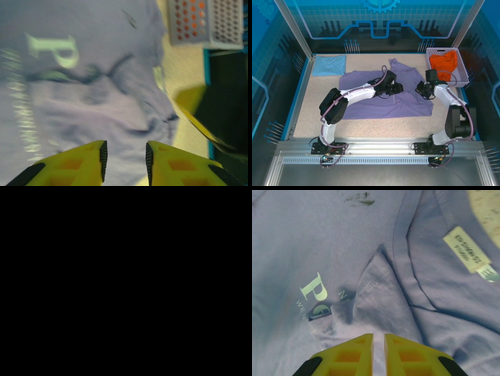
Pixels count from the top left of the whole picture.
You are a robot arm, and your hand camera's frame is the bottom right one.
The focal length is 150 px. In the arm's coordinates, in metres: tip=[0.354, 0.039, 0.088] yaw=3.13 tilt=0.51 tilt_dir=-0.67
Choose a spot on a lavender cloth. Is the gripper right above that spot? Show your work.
Lavender cloth: at (380, 294)
Going straight down, the gripper lands at: (407, 306)
Offset right in the image: about -0.031 m
Offset up in the image: about 0.011 m
Image right, in the arm's axes = (cos(yaw), sin(yaw)) = (cos(3.13), sin(3.13)) = (-1.000, 0.012)
Image up, in the arm's axes = (-sin(yaw), cos(yaw)) = (-0.012, -1.000)
Move = offset right * image right + offset up * image up = -0.031 * (-1.000, 0.012) + 0.011 * (-0.012, -1.000) = (0.031, -0.011) m
Goal = tip + move = (0.354, 0.039) + (0.031, -0.011) = (0.385, 0.028) m
Length of the move = sqrt(0.031^2 + (-0.011)^2) = 0.033 m
Lined up (within 0.02 m)? 0.033 >= 0.02, so no
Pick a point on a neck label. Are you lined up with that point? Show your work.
Neck label: at (468, 248)
Going straight down, the gripper lands at: (407, 306)
Offset right in the image: about 0.052 m
Offset up in the image: about 0.058 m
Image right, in the arm's axes = (cos(yaw), sin(yaw)) = (cos(3.13), sin(3.13)) = (-1.000, 0.012)
Image up, in the arm's axes = (-sin(yaw), cos(yaw)) = (-0.012, -1.000)
Move = offset right * image right + offset up * image up = 0.052 * (-1.000, 0.012) + 0.058 * (-0.012, -1.000) = (-0.053, -0.057) m
Goal = tip + move = (0.354, 0.039) + (-0.053, -0.057) = (0.301, -0.018) m
Length of the move = sqrt((-0.053)^2 + (-0.057)^2) = 0.078 m
Lined up (within 0.02 m)? 0.078 >= 0.02, so no
